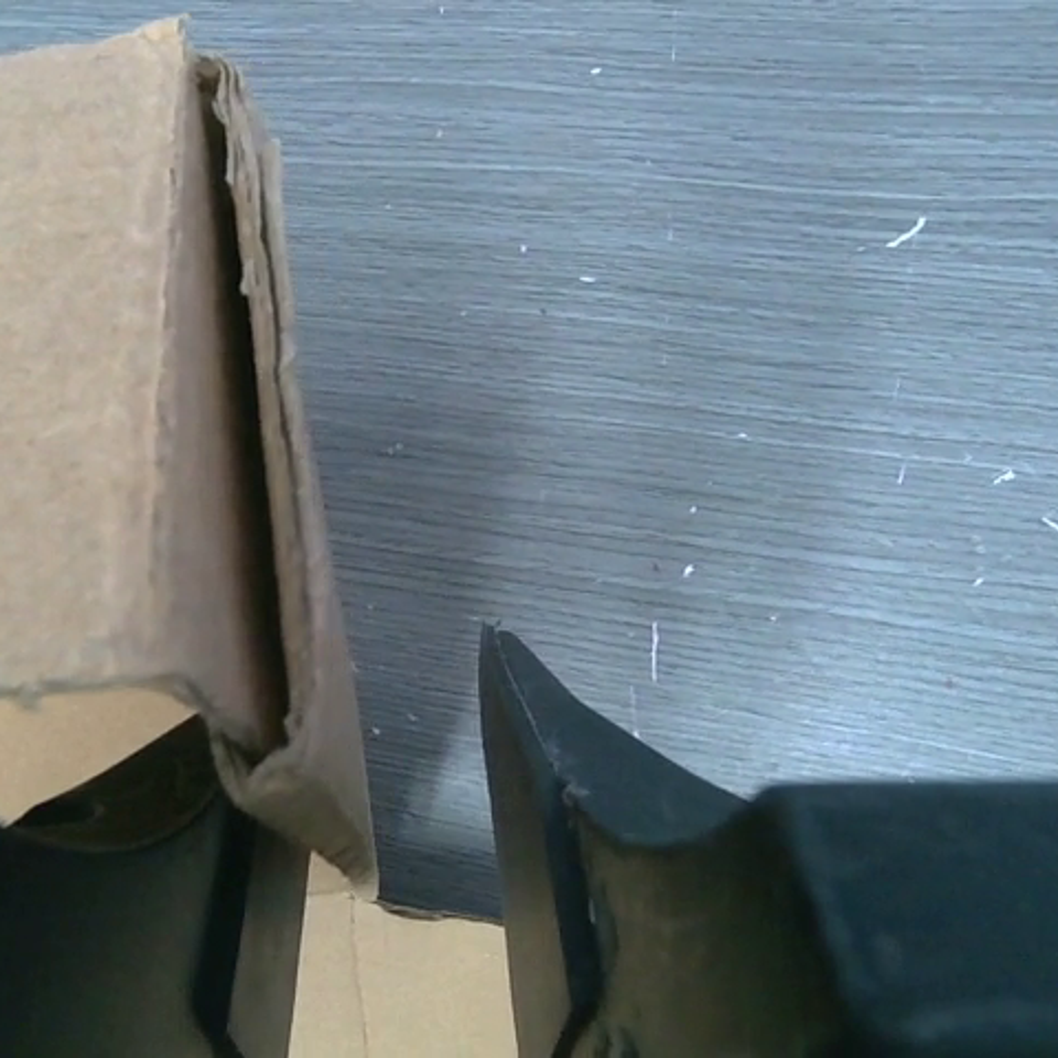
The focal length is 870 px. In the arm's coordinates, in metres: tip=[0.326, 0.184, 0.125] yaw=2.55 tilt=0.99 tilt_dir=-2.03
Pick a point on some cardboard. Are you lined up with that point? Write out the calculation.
Cardboard: at (16, 474)
Spot straight below the gripper: (396, 642)
Offset right in the image ≈ -0.013 m
Offset up in the image ≈ 0.015 m
Image right, in the arm's axes = (cos(yaw), sin(yaw)) = (cos(2.55), sin(2.55)) = (-0.830, 0.558)
Image up, in the arm's axes = (-sin(yaw), cos(yaw)) = (-0.558, -0.830)
Move = offset right × image right + offset up × image up = -0.013 × (-0.830, 0.558) + 0.015 × (-0.558, -0.830) = (0.002, -0.020) m
Target = tip + move = (0.326, 0.184) + (0.002, -0.020) = (0.328, 0.164) m
Length of the move = √(0.002² + (-0.020)²) = 0.02010 m
Lined up (within 0.02 m)? 0.02010 ≥ 0.02, so no
